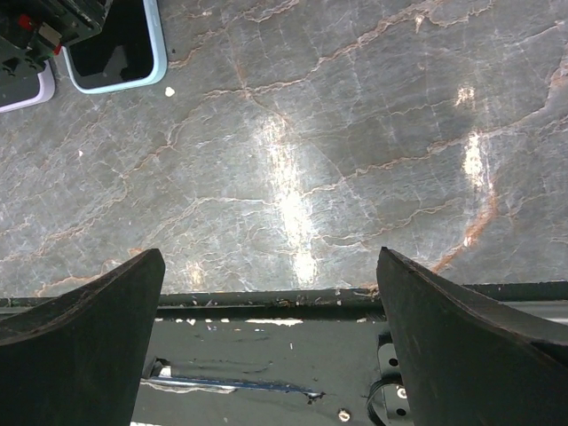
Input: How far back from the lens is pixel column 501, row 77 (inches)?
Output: 7.6 in
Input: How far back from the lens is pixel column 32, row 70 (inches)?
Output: 7.1 in
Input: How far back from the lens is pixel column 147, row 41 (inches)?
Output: 9.4 in
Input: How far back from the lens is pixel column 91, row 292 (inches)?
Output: 3.8 in
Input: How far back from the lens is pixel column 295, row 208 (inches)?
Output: 9.9 in
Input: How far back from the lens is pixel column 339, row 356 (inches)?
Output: 10.7 in
